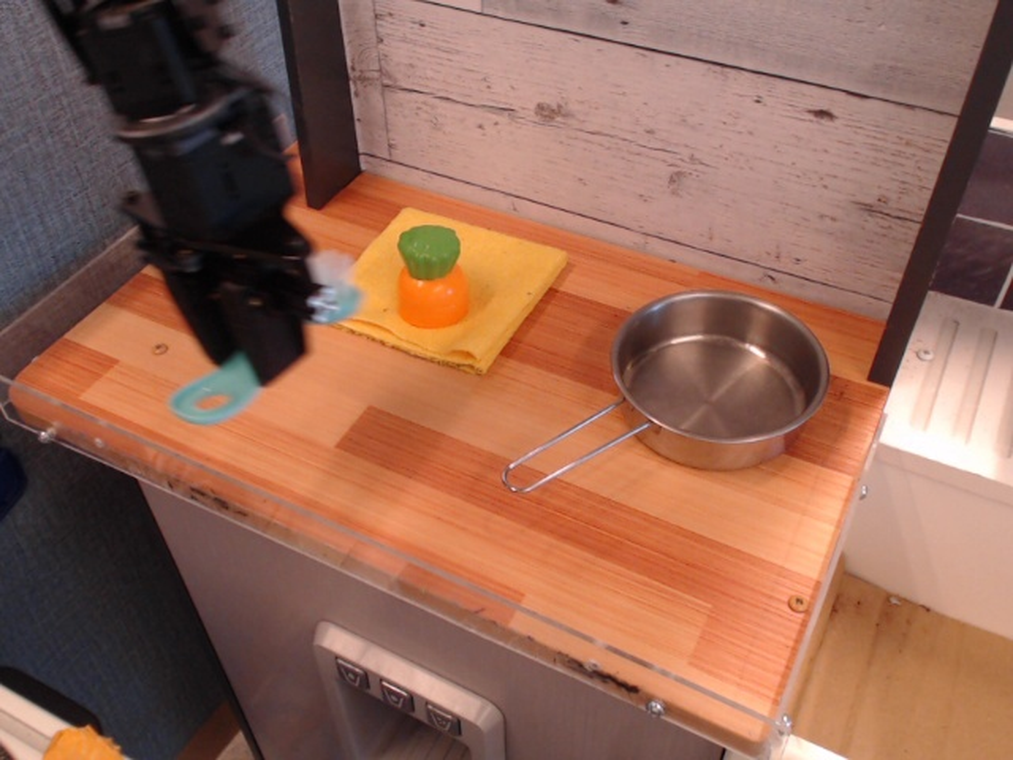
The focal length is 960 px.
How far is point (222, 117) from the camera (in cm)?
33.4
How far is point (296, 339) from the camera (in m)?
0.387
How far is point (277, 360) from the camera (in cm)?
38.1
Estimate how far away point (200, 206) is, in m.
0.338
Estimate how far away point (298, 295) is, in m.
0.343
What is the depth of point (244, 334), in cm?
36.7
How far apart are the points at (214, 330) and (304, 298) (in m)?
0.070
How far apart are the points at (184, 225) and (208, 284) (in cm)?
3.7
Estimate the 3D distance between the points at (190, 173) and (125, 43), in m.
0.045
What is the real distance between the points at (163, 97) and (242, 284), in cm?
6.8
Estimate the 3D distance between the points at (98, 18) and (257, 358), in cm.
13.1
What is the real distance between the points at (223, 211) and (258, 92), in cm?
4.4
